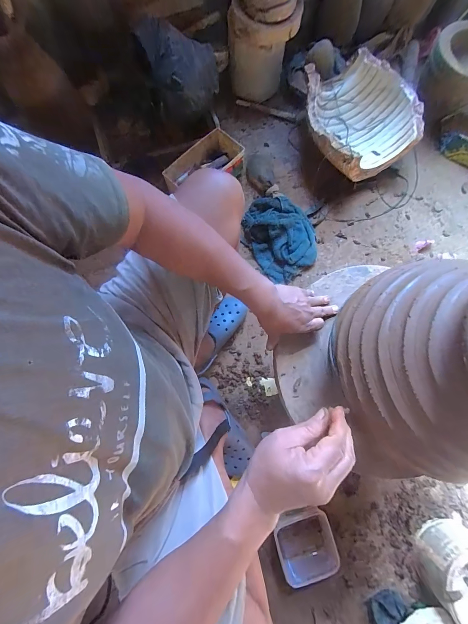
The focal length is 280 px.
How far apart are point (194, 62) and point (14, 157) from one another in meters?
0.726

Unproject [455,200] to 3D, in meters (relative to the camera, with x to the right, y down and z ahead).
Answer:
(0.725, -0.363, 0.913)

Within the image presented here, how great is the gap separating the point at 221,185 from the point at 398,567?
993mm

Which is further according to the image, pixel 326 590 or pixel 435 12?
pixel 435 12

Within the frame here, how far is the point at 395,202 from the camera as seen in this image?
0.902m

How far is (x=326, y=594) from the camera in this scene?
682mm

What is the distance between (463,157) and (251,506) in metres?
1.183

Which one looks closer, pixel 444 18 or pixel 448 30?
pixel 448 30

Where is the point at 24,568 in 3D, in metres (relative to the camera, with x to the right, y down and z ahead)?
(-0.122, 0.149, 0.162)

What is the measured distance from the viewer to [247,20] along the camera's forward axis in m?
0.761

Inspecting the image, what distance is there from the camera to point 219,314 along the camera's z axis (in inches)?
30.41

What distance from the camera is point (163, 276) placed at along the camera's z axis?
0.499 metres

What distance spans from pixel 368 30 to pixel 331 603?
1.678 meters

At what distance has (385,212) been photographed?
0.894m

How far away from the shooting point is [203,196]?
0.489 meters

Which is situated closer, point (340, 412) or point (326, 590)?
point (340, 412)

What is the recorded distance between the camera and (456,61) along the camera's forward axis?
2.637ft

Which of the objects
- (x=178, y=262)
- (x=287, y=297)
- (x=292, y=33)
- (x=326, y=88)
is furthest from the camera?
(x=326, y=88)

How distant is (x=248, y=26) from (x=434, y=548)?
1.407 meters

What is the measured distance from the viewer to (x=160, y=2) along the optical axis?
2.580ft

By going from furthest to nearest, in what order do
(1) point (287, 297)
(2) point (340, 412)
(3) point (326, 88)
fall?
1. (3) point (326, 88)
2. (1) point (287, 297)
3. (2) point (340, 412)

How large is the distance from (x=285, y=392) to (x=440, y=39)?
1.083 metres

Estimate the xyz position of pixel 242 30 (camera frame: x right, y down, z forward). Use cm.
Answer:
(2.3, -79.0, 78.2)
